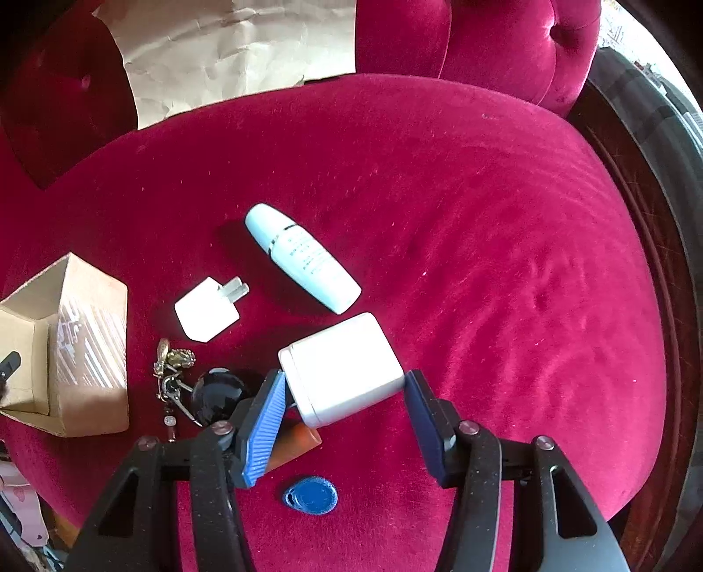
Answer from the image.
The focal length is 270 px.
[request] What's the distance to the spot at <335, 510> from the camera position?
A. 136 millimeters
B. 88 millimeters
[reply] A
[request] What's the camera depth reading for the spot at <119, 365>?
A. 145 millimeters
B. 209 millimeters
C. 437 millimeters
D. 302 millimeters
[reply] A
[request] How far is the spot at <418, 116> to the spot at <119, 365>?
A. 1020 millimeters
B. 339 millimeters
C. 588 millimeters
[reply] B
